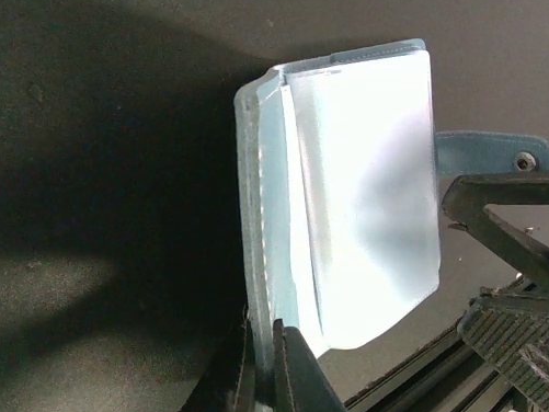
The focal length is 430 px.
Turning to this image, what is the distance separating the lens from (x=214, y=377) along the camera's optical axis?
0.221 ft

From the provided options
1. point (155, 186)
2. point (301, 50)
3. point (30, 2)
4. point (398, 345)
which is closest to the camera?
point (30, 2)

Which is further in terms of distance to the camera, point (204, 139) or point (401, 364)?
point (401, 364)

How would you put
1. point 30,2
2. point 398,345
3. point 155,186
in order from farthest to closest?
point 398,345 > point 155,186 > point 30,2

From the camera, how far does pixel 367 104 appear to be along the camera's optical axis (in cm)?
14.3

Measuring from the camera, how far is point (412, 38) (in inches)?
6.88

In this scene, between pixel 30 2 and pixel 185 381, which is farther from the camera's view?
pixel 185 381

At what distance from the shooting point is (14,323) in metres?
0.091

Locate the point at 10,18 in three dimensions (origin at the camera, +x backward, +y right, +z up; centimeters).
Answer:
(-8.3, -5.2, 3.7)

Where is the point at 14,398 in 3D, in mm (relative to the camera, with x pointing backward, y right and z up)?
(-93, -57, -42)

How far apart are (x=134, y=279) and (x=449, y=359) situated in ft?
0.674

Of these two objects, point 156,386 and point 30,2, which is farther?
point 156,386

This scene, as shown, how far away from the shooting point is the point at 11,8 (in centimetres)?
8.2

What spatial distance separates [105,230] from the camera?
4.00 inches

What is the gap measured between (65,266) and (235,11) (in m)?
0.080

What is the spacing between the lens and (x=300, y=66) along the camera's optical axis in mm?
132

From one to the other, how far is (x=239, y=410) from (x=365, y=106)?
0.109 m

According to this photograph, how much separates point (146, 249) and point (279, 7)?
0.264 ft

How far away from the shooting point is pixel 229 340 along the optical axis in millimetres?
82

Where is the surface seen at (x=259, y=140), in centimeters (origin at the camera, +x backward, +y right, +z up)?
(-10.2, -0.4, 1.5)

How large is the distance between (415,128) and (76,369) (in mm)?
133

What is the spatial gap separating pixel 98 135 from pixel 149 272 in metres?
0.037

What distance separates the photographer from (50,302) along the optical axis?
0.095m
